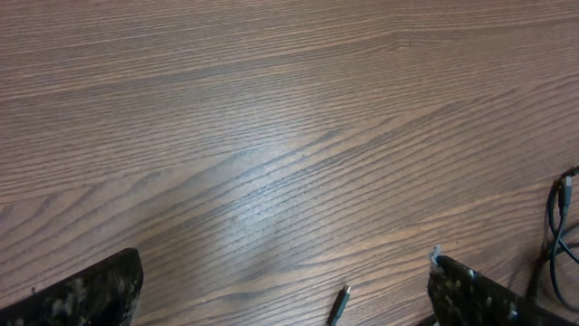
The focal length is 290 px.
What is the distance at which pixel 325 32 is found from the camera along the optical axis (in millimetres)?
338

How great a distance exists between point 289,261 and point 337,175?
0.100 metres

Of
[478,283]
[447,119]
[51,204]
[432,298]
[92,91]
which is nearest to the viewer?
[478,283]

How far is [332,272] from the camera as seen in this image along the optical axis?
291mm

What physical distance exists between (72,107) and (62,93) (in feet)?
0.051

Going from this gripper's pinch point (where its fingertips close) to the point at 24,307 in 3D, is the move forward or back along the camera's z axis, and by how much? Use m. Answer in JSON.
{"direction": "back", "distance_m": 0.035}

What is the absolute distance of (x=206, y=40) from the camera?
12.00 inches

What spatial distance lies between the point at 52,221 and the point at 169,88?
6.04 inches

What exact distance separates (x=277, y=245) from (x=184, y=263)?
0.086 m

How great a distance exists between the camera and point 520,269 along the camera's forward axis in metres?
0.339

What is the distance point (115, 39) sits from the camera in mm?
284

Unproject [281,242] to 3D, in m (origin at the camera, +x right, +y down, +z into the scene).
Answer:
(-0.009, 0.076, 0.285)

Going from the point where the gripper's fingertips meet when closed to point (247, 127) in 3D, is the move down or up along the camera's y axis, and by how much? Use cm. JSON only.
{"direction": "up", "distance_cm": 7.1}

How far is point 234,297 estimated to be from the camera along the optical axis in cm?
26.7

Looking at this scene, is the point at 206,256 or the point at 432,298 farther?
the point at 206,256

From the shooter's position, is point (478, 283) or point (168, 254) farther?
point (168, 254)

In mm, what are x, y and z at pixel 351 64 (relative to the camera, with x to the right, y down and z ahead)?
(70, -114, 338)

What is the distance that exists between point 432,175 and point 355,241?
12.1cm

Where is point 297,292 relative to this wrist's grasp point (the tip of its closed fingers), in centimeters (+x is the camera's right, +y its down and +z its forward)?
(0.7, 8.9, 18.5)

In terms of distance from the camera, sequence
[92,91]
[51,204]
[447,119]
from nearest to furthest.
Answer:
[51,204] < [92,91] < [447,119]

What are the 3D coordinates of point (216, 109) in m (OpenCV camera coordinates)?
(-0.074, -0.055, 0.294)

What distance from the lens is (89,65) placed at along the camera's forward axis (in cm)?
27.5

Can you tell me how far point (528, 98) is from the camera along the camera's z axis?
1.277ft

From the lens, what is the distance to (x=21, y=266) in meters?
0.236

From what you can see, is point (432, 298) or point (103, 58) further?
point (103, 58)

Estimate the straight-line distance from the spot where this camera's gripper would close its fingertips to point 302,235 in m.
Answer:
0.199

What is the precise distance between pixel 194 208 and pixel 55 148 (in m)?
0.131
